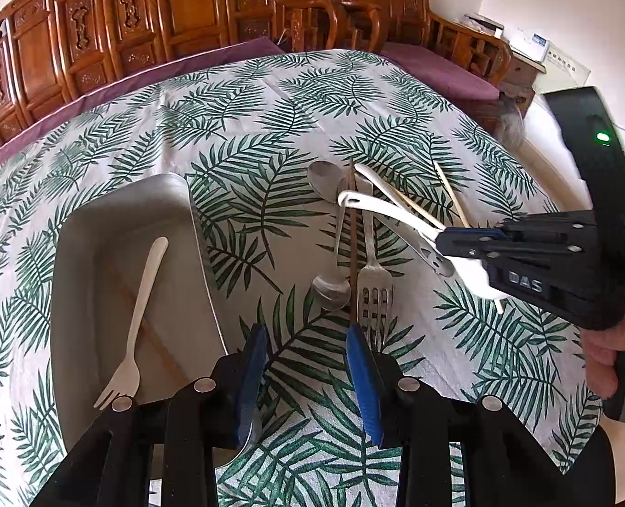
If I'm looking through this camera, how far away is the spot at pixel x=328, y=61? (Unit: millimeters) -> 494 millimeters.
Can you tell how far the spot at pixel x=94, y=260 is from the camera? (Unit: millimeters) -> 200 millimeters.
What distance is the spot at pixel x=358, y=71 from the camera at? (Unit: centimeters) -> 47.3 centimeters.
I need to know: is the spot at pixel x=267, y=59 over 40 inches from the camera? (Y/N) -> N.
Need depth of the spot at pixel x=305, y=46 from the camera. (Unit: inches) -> 28.3 inches.
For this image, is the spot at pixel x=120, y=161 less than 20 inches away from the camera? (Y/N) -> Y.
